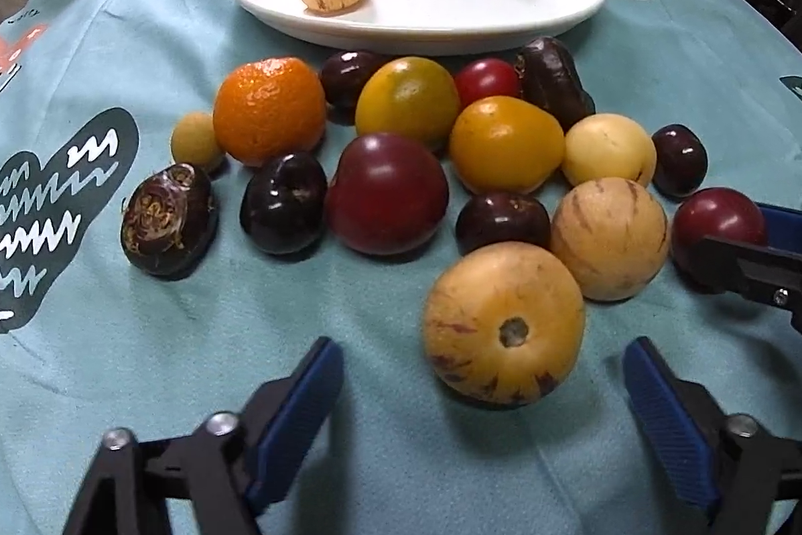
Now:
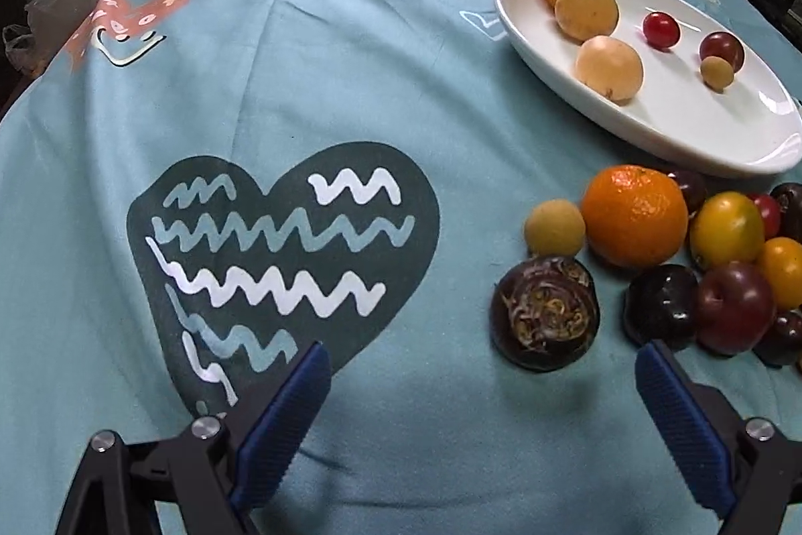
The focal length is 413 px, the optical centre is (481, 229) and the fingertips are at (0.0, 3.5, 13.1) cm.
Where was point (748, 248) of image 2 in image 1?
[423, 118]
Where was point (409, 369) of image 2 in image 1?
[84, 280]
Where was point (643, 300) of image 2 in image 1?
[250, 195]
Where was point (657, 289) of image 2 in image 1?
[263, 180]
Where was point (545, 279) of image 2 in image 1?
[153, 185]
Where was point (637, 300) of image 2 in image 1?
[248, 195]
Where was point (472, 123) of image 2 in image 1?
[190, 71]
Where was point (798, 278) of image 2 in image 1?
[516, 146]
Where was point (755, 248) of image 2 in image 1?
[444, 119]
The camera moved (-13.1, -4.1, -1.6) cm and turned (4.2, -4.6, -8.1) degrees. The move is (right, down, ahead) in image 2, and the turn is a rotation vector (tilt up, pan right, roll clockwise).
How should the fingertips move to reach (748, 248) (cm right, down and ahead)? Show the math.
Match in image 1: (423, 118)
Lens distortion: too large to triangulate
Estimated depth: about 16.3 cm
Right of the camera: about 12.5 cm
Down from the camera: about 0.9 cm
From the fingertips = (right, down, depth) - fingertips = (12.5, 0.9, 16.3) - (0.0, 3.5, 13.1) = (12.5, -2.6, 3.2) cm
Would closing now pinch that exact spot? no
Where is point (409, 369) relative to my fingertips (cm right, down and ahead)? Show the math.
Match in image 1: (84, 280)
Lens distortion: too large to triangulate
Estimated depth: about 13.6 cm
Right of the camera: about -2.5 cm
Down from the camera: about 4.9 cm
From the fingertips = (right, down, depth) - fingertips = (-2.5, 4.9, 13.6) - (0.0, 3.5, 13.1) = (-2.5, 1.4, 0.5) cm
Would closing now pinch that exact spot? maybe
